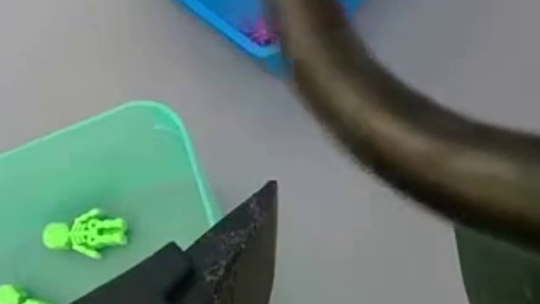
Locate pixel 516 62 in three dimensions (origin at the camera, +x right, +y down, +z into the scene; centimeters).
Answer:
(11.8, -4.3, 26.4)

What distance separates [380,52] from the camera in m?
0.275

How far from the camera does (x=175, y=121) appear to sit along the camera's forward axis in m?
0.205

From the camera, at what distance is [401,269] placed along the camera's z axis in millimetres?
244

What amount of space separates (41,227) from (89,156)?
0.053 metres

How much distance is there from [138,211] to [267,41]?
0.101 metres

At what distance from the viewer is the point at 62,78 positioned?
293mm

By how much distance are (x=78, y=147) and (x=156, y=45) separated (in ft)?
0.292

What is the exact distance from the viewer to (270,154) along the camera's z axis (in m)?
0.267

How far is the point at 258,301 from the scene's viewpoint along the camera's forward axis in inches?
3.35

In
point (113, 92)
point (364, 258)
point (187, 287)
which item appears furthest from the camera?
point (113, 92)

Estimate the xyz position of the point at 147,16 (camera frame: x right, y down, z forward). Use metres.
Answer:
(-0.064, -0.071, 0.299)

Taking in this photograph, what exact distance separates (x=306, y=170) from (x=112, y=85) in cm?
10.7

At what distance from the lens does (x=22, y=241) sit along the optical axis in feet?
0.865

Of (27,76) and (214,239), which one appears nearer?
(214,239)

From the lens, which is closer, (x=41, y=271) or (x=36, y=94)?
(x=41, y=271)

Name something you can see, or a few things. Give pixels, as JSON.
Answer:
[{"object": "dark cable", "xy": [330, 78]}]

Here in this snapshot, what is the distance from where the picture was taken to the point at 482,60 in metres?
0.267
